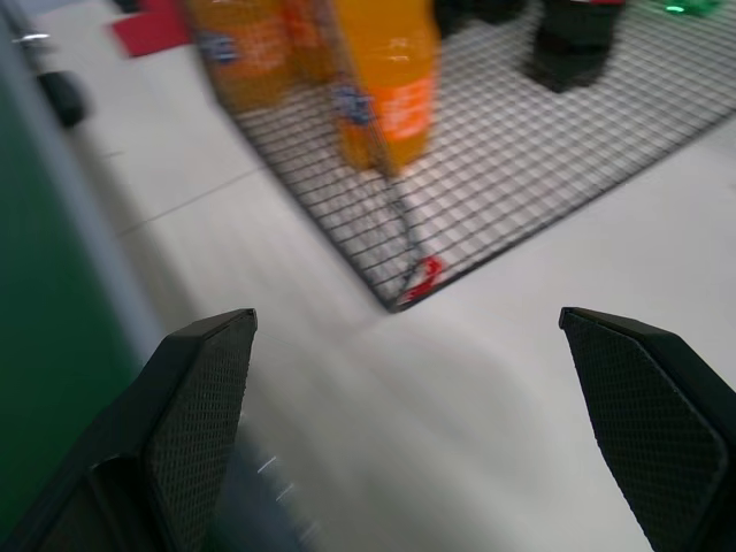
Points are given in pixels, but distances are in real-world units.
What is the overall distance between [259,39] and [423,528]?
29.8 cm

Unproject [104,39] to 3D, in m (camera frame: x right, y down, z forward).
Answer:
(-0.258, -0.235, 0.436)

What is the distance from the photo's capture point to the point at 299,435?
0.20 meters

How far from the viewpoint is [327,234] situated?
265mm

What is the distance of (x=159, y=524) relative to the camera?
0.06 metres

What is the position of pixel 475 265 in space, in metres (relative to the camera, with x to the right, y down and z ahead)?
(0.058, -0.007, 0.244)

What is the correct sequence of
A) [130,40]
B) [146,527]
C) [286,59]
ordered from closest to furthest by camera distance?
[146,527]
[286,59]
[130,40]

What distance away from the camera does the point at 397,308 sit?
0.762ft

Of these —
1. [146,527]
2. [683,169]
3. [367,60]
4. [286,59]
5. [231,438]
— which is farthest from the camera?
[286,59]

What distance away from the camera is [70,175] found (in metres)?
0.20

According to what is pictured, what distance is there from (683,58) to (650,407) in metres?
0.40

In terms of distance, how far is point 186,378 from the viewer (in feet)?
0.23

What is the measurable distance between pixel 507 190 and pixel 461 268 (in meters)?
0.07

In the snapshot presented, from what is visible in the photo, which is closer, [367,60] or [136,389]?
[136,389]

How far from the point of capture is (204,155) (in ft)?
1.05

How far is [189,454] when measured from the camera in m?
0.07

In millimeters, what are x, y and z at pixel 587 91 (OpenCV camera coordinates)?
(164, -141, 335)

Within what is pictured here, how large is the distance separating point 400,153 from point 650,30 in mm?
284

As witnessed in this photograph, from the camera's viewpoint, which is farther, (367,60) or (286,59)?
(286,59)

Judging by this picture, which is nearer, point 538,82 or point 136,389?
point 136,389

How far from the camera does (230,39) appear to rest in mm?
292

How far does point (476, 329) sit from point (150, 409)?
0.589 ft

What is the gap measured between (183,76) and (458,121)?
0.24 meters
